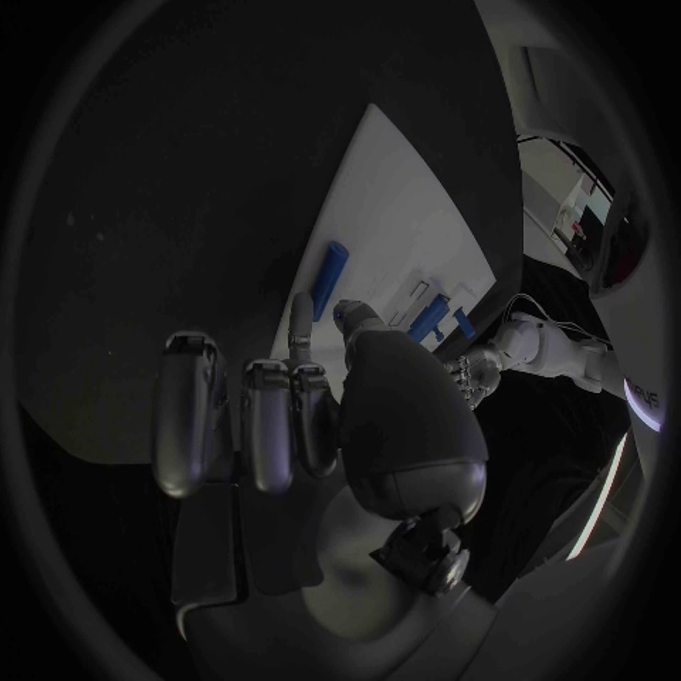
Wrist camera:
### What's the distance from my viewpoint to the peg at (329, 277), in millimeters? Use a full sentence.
The estimated depth of the peg at (329, 277) from the camera is 120 millimeters.

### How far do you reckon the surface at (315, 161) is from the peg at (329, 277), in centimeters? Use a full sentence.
The actual distance between the surface at (315, 161) and the peg at (329, 277) is close to 5.7 centimeters.

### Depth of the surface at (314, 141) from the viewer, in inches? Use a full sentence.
Relative to the camera, the surface at (314, 141) sits at a depth of 3.0 inches.

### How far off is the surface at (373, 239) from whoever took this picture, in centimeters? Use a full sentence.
From where the picture was taken, the surface at (373, 239) is about 13.1 centimeters away.

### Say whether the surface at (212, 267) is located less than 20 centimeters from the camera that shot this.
Yep

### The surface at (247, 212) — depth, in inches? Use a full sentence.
The depth of the surface at (247, 212) is 3.4 inches.

